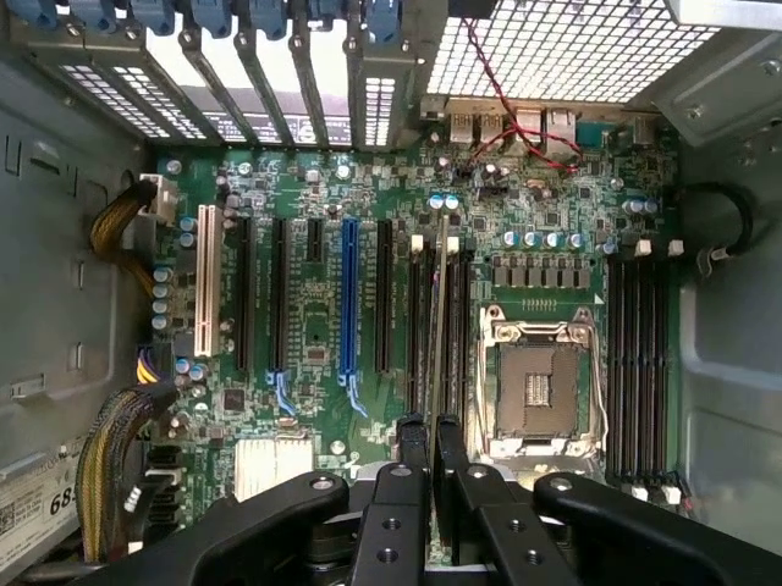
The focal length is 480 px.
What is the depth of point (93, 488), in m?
0.198
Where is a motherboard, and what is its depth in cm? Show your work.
Position in the image: (343, 292)
Endpoints: (153, 339), (627, 307)
Apparent span = sqrt((627 - 153)^2 + (339 - 307)^2) = 475 px
Real span ≈ 28.6 cm
Distance from the camera = focal length * real span / apparent span = 480 * 28.6 / 475 = 28.9 cm
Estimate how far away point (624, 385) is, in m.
0.293
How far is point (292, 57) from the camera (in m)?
0.186
